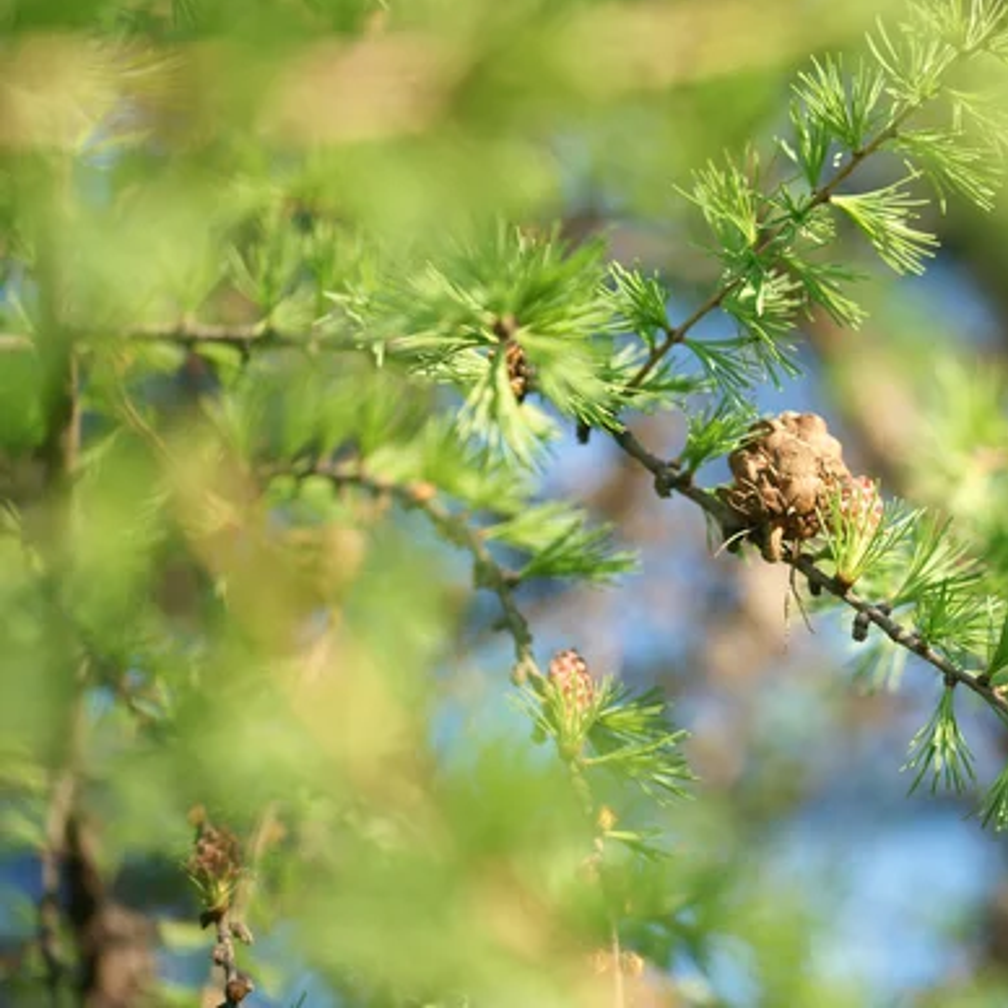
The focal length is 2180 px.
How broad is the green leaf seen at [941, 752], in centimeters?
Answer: approx. 1.1 cm
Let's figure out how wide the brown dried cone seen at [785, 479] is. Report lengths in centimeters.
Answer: approx. 2.2 cm
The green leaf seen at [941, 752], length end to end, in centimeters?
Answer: approx. 1.8 cm
